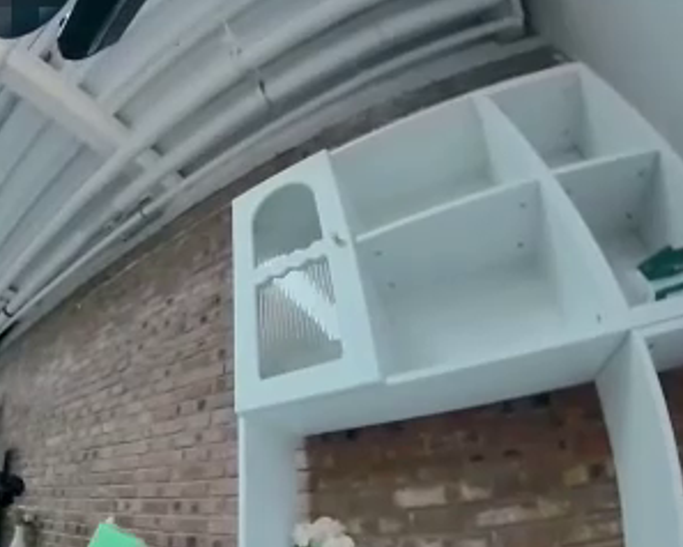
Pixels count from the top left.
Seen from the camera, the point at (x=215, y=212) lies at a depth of 168.6 cm.
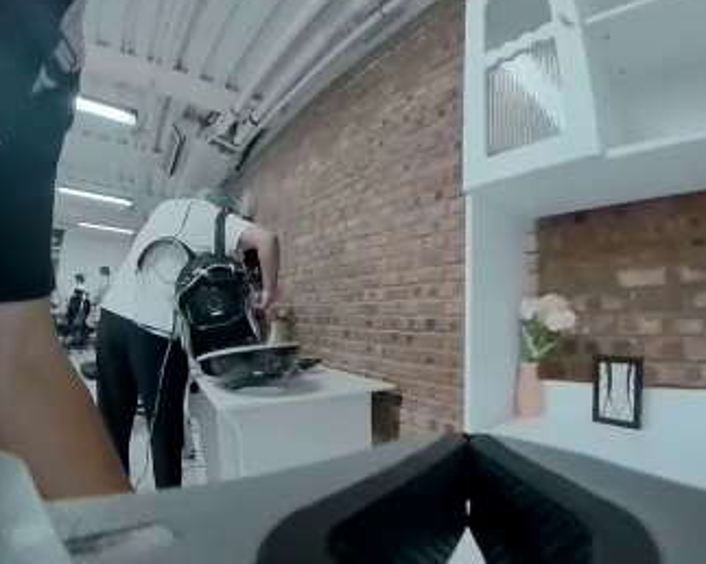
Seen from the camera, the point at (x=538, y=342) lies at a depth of 66.7 cm.
